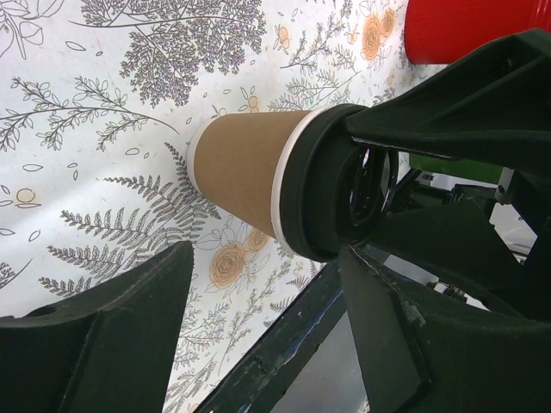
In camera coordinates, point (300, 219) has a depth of 16 cm.
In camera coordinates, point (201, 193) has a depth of 24 cm.
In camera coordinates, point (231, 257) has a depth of 29 cm.
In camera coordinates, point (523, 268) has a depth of 18 cm.
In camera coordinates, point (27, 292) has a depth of 17 cm.
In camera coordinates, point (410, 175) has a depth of 58 cm.
